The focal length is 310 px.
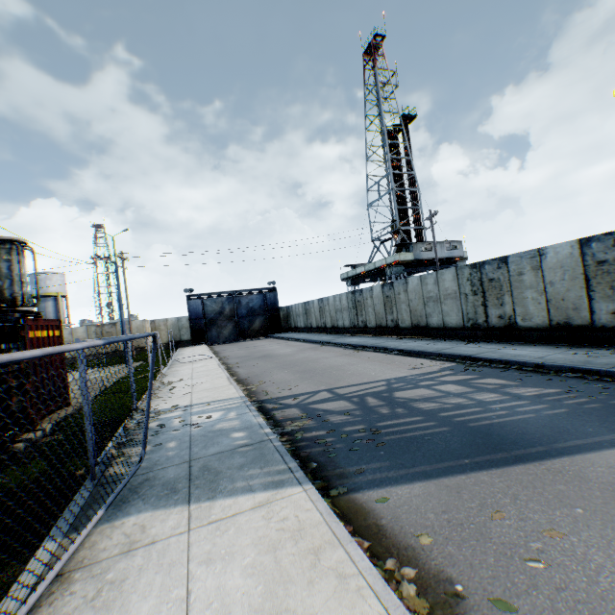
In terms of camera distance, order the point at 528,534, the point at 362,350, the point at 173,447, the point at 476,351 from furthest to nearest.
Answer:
the point at 362,350
the point at 476,351
the point at 173,447
the point at 528,534

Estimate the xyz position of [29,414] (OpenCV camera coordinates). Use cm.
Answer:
(-729, 281, 806)

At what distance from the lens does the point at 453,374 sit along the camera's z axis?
30.2 feet

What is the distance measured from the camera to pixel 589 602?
88.6 inches

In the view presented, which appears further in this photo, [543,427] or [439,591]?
[543,427]

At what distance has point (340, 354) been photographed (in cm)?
1617

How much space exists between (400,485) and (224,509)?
7.23ft

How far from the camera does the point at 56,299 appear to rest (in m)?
44.3

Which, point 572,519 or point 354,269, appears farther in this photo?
point 354,269

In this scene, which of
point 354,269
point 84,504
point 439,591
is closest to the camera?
point 439,591

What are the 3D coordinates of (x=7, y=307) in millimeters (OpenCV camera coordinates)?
(-11391, 18, 11664)

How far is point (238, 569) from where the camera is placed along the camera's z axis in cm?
271

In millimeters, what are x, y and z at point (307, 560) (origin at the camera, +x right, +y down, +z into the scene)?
(-4, 2231, 2709)

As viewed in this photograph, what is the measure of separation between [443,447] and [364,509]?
1932mm

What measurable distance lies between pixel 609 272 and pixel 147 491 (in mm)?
12789

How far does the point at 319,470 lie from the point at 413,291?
14.3 metres

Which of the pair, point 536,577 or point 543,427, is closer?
point 536,577

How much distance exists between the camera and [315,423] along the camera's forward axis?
21.6ft

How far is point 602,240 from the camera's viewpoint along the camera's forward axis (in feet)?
30.3

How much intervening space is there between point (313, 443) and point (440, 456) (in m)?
2.14

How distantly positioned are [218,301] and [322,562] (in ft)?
121

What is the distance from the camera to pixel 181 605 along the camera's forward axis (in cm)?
242

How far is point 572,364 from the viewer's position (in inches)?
310
